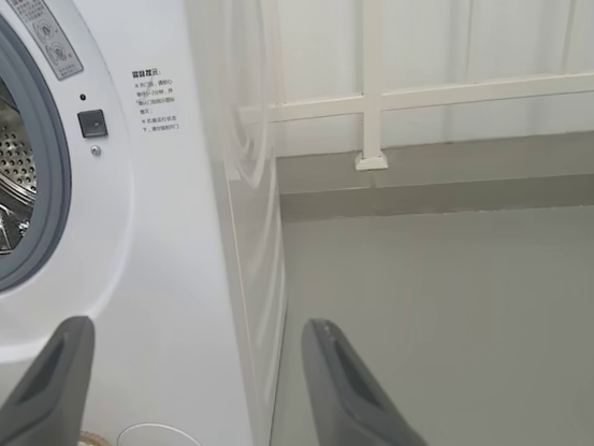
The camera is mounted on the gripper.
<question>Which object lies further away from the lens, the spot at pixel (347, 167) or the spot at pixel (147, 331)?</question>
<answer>It would be the spot at pixel (347, 167).</answer>
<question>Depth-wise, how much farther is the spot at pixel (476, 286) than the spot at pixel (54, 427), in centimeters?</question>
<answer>My estimate is 95.2 cm.</answer>
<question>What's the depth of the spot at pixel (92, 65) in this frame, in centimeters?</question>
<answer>It's roughly 40.8 cm from the lens.</answer>
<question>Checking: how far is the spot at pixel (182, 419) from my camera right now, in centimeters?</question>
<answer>Its depth is about 55.2 cm.</answer>
